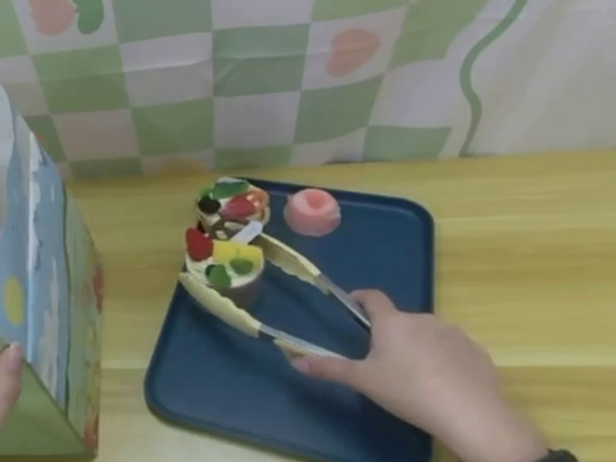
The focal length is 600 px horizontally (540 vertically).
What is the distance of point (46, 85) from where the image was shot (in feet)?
1.770

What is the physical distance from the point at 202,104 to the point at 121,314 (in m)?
0.247

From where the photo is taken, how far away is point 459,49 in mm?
630

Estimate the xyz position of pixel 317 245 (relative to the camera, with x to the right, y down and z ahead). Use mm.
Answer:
(9, 16, 663)

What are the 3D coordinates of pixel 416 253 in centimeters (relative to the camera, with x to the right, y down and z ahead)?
(9.6, 2.2, 64.6)

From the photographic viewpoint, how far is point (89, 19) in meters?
0.487

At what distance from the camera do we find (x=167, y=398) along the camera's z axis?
1.702 feet

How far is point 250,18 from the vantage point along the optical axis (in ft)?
1.734

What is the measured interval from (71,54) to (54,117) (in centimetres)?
9.4

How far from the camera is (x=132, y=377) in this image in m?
0.516

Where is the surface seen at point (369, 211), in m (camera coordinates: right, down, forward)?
(0.059, -0.024, 0.686)

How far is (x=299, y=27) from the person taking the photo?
0.545 m

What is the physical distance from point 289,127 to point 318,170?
0.080 meters

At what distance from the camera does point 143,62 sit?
1.787 ft

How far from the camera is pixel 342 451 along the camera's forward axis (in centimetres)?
51.4

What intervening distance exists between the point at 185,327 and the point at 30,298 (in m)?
0.245
